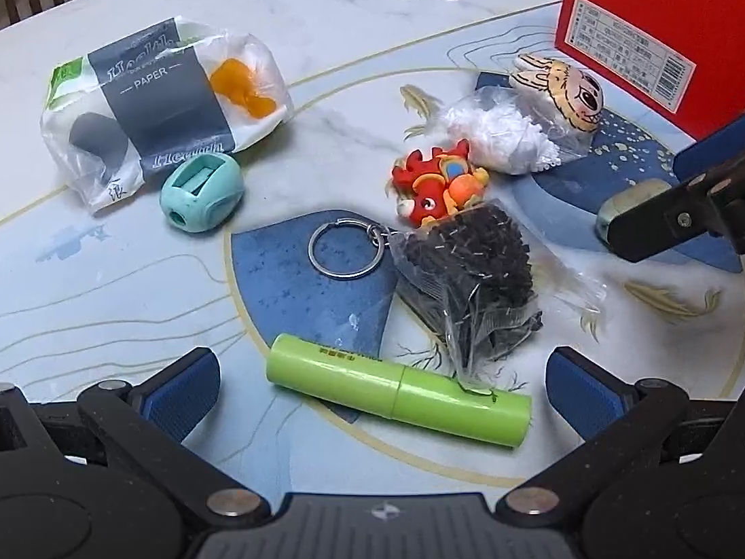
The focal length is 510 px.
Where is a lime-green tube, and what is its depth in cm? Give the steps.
Location: (400, 389)
Endpoints: (390, 420), (404, 365)
Apparent size = √((404 - 390)² + (420 - 365)²) = 57 px
Real size ≈ 1.7 cm
Distance = focal length × real size / apparent size = 510 × 1.7 / 57 = 15.2 cm
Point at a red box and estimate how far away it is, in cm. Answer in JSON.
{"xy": [661, 15], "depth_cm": 25.9}
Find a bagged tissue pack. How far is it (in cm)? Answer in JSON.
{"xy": [164, 104], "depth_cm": 20.4}
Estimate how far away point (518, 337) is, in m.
0.165
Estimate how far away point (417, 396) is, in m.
0.141
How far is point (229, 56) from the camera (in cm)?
20.8
